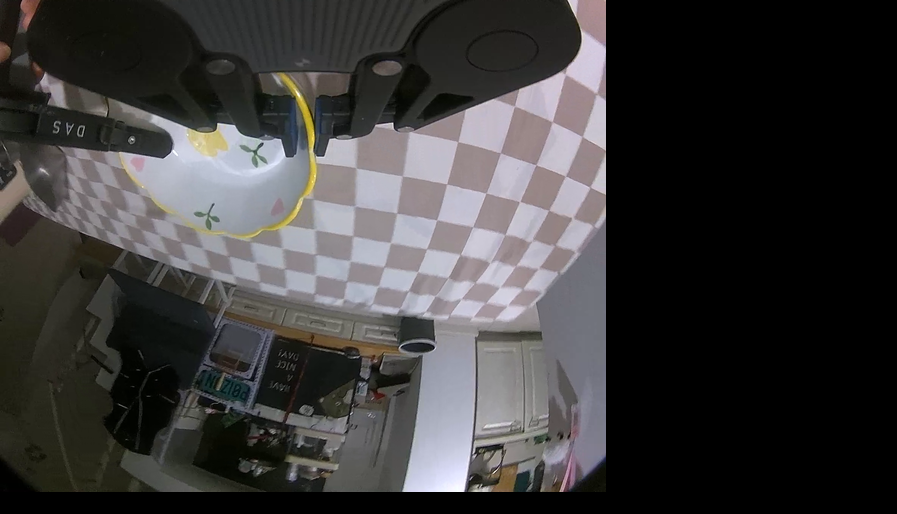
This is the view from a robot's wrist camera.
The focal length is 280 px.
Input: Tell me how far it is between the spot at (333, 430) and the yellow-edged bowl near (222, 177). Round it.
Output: Roughly 1.8 m.
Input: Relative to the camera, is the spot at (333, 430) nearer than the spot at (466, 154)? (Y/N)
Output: N
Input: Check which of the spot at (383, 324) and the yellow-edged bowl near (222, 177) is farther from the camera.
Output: The spot at (383, 324) sits farther back.
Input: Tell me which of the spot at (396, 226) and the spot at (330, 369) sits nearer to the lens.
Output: The nearer one is the spot at (396, 226).
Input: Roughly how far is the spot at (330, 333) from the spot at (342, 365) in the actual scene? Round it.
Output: I get 0.2 m.
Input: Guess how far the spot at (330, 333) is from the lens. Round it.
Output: Approximately 1.7 m.
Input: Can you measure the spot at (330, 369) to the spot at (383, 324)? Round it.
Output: Estimated: 0.5 m.
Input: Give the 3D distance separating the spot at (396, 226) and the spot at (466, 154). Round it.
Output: That's roughly 0.1 m.
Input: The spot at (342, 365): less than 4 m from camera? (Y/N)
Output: Y
